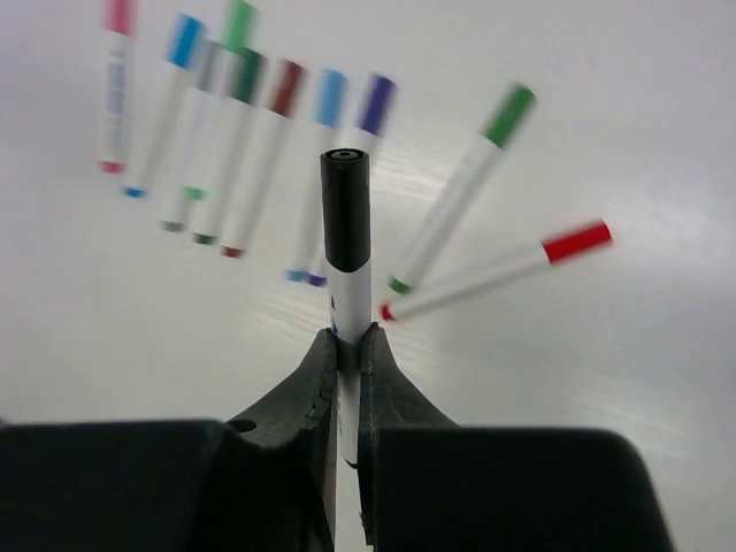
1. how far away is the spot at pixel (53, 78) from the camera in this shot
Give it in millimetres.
Around 327 mm.
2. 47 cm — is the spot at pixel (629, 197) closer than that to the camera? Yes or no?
Yes.
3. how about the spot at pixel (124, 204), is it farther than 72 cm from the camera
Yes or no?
No.
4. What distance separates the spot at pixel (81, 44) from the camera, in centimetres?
Around 31.7 cm.
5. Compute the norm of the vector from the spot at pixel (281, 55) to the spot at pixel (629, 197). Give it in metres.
Around 0.209 m.
